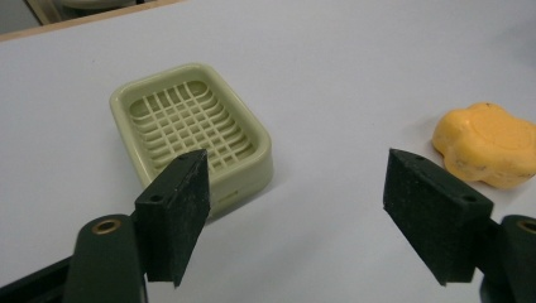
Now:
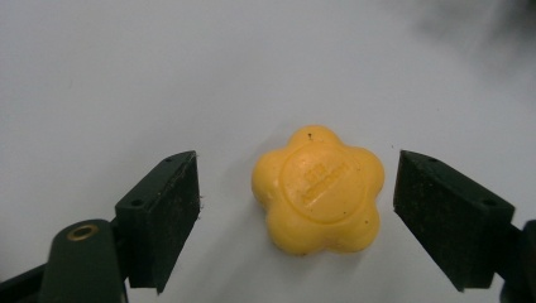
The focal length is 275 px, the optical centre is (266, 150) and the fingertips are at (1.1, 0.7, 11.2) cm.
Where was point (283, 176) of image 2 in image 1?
[473, 119]
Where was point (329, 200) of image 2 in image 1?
[507, 136]
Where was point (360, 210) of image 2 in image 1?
[529, 149]
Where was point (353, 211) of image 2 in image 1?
[525, 147]
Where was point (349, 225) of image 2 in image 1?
[522, 153]
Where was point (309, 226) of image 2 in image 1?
[492, 147]
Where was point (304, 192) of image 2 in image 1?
[488, 129]
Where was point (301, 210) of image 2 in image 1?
[487, 137]
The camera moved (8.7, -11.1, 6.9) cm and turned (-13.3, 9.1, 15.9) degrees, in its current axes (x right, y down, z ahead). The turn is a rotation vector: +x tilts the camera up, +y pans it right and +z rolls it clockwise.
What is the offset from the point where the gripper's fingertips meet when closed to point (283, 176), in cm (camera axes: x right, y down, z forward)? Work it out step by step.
In image 1: (473, 119)
Lens distortion: small
With the camera's turn undone = (473, 119) rotated by (13.3, -9.1, -15.9) degrees = (400, 9)
Disparity in y = 9 − 176 = -167 px
Pixels from centre = 9 − 150 = -141 px
Depth = (focal length × move down − pixels from centre × move ahead) / disparity = (275 × (-11.1) − (-141) × 6.9) / (-167) = (-3052.5 − (-972.9)) / (-167) = -2079.6 / (-167) = 12.5 cm
Right of the camera = (x − centre x) × depth / focal length = (283 − 266) × 12.5 / 275 = 0.8 cm
Down from the camera = (y − centre y) × depth / focal length = (176 − 150) × 12.5 / 275 = 1.2 cm
From the fingertips = (right, down, depth) − fingertips = (0.8, 1.2, 12.5) − (1.1, 0.7, 11.2) = (-0.3, 0.5, 1.3) cm
Between the fingers? maybe
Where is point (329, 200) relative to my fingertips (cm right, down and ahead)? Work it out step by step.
In image 1: (507, 136)
Lens distortion: small
With the camera's turn undone = (507, 136) rotated by (13.3, -9.1, -15.9) degrees = (431, 19)
Disparity in y = 19 − 200 = -181 px
Pixels from centre = 19 − 150 = -131 px
Depth = (focal length × move down − pixels from centre × move ahead) / disparity = (275 × (-11.1) − (-131) × 6.9) / (-181) = (-3052.5 − (-903.9)) / (-181) = -2148.6 / (-181) = 11.9 cm
Right of the camera = (x − centre x) × depth / focal length = (329 − 266) × 11.9 / 275 = 2.7 cm
Down from the camera = (y − centre y) × depth / focal length = (200 − 150) × 11.9 / 275 = 2.2 cm
From the fingertips = (right, down, depth) − fingertips = (2.7, 2.2, 11.9) − (1.1, 0.7, 11.2) = (1.6, 1.5, 0.7) cm
Between the fingers? maybe
